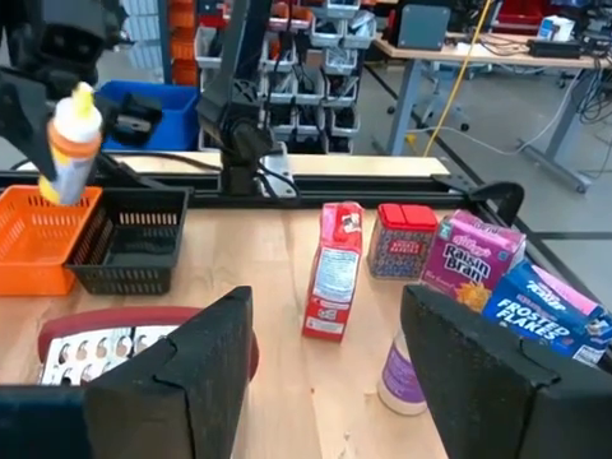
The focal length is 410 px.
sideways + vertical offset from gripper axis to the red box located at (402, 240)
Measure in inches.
The alignment correction needed for the red box located at (402, 240) in the gripper's frame is 4.9 inches right and 4.9 inches down.
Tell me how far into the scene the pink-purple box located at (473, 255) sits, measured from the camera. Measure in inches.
Its depth is about 15.6 inches.
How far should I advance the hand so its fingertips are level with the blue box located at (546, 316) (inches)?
That'd be 7.4 inches.
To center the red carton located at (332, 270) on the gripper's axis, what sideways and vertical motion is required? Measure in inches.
In the end effector's frame, pointing the fingers straight at the red carton located at (332, 270) calls for a shift of 1.2 inches right and 4.3 inches down.
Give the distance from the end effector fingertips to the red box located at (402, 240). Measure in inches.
The gap is 15.7 inches.
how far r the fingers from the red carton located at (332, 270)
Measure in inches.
Something like 10.5 inches.
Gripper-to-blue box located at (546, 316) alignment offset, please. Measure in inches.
7.8 inches right and 4.9 inches down to line up with the blue box located at (546, 316).
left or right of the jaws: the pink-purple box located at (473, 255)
Right for the pink-purple box located at (473, 255).
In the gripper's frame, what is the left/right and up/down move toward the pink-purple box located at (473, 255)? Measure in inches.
Aligning the claw with the pink-purple box located at (473, 255) in the gripper's frame takes 6.7 inches right and 4.1 inches down.
